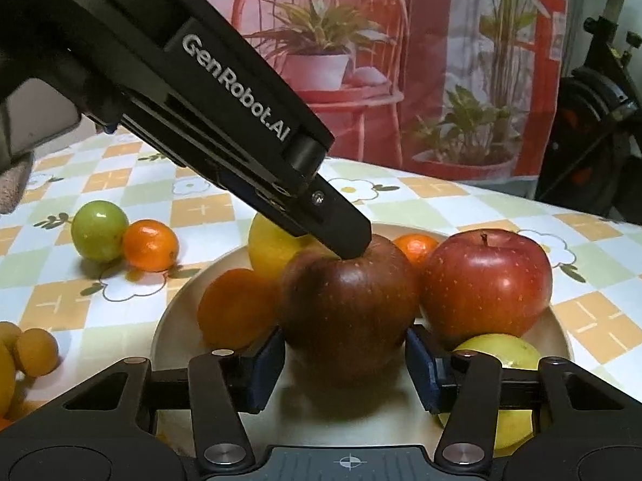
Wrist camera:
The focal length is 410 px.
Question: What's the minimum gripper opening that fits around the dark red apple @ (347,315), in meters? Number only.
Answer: 0.049

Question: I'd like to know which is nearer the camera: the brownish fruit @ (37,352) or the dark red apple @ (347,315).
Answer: dark red apple

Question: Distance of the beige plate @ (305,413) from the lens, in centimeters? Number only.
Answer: 16.3

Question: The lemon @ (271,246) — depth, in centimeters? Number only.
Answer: 20.1

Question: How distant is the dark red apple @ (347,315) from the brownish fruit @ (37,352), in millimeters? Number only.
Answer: 169

